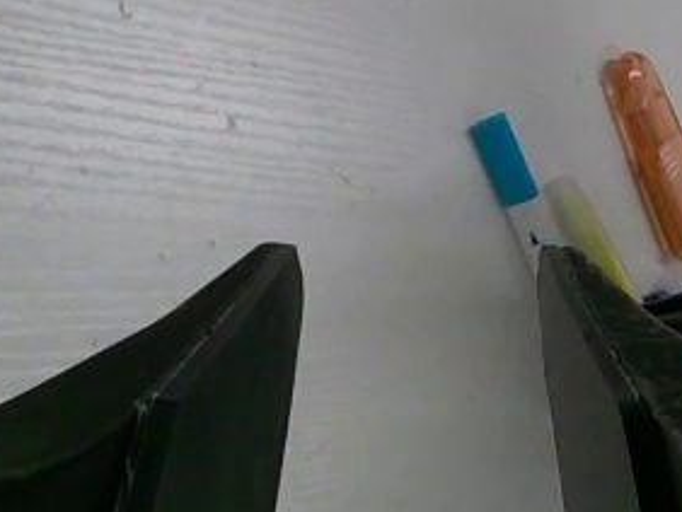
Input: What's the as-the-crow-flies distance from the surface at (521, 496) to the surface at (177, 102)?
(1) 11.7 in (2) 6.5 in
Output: (2) 6.5 in
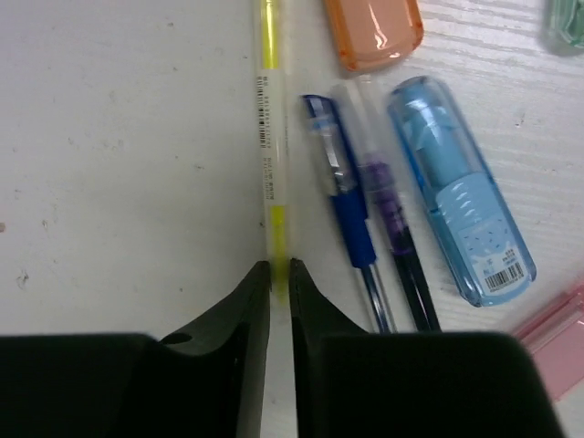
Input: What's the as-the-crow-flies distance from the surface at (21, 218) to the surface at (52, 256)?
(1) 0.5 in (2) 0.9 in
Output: (2) 0.9 in
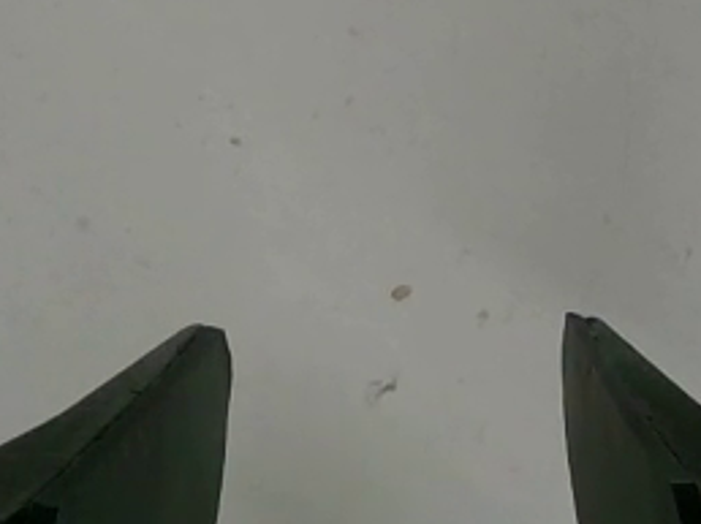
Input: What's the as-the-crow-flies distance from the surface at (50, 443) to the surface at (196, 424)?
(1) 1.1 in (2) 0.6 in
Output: (1) 1.1 in
